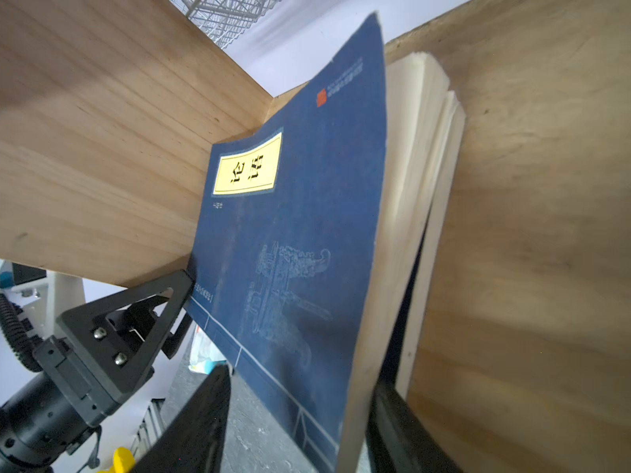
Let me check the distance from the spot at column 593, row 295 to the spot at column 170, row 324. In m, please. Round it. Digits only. 0.21
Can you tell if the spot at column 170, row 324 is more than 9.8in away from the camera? Nope.
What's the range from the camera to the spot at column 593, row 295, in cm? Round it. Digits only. 8
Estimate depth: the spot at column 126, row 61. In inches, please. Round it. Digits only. 7
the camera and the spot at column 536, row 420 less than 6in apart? Yep.
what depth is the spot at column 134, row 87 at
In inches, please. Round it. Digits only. 7
